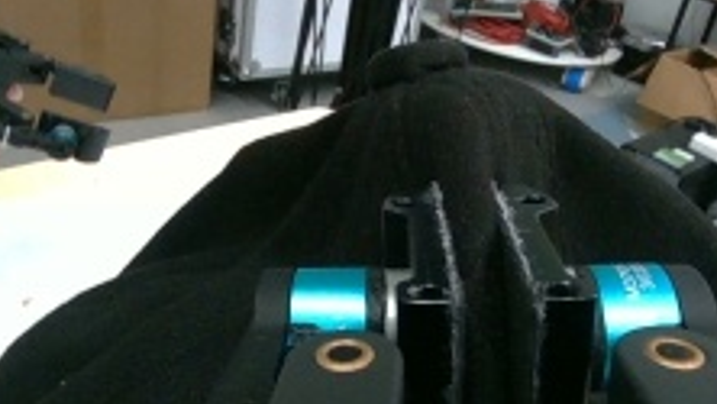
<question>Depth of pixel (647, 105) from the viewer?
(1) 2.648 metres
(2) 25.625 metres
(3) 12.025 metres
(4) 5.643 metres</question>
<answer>1</answer>
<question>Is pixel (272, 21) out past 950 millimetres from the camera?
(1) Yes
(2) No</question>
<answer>1</answer>
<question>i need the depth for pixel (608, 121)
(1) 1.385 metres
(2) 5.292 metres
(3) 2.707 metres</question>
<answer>3</answer>
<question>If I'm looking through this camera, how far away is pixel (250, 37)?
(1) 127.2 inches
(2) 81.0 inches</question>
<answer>2</answer>
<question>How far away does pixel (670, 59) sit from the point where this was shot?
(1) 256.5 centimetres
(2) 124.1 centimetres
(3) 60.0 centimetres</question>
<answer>1</answer>
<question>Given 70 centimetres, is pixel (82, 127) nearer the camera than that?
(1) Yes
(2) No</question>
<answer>1</answer>
